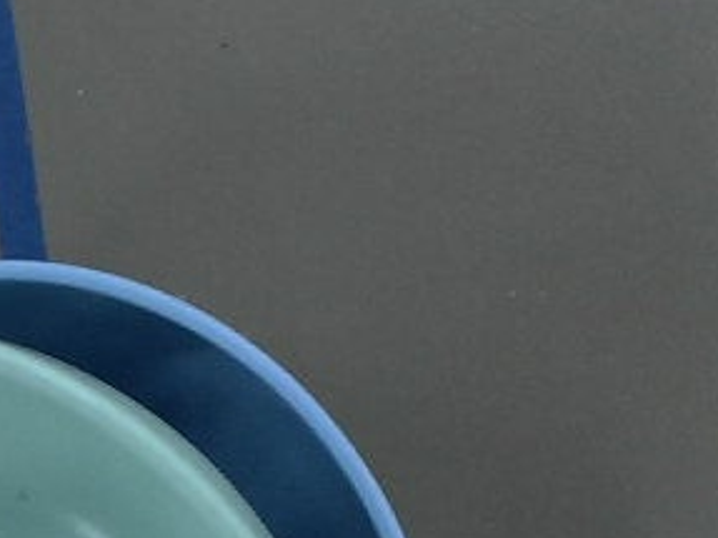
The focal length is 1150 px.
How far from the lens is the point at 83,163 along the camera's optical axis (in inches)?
9.27

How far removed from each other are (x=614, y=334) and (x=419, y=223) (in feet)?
0.140

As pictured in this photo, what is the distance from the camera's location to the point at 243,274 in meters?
0.234

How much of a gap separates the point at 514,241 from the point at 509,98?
0.093 feet

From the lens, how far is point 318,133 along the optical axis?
0.763 feet

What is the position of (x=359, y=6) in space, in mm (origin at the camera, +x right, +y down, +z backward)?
(0, -53, -232)

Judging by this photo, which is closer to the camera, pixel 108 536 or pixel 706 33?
pixel 108 536

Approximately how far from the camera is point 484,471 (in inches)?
9.09

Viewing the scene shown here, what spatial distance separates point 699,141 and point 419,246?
0.057m

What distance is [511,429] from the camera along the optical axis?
0.756ft

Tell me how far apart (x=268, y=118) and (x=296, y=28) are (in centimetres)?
1.9

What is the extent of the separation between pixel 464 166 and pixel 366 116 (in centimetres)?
2.2

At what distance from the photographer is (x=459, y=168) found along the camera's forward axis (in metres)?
0.231

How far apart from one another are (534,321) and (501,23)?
5.9 cm

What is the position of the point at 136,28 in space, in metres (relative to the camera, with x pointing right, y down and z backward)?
(-0.046, -0.050, -0.235)

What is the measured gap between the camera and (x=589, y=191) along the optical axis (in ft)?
0.752

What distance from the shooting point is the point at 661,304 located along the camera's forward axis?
0.750ft

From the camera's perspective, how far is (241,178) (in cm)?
23.4

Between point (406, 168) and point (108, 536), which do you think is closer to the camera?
point (108, 536)

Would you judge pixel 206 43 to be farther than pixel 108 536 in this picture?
Yes

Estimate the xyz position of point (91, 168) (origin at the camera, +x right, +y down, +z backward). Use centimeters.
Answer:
(-5.6, -2.1, -23.6)
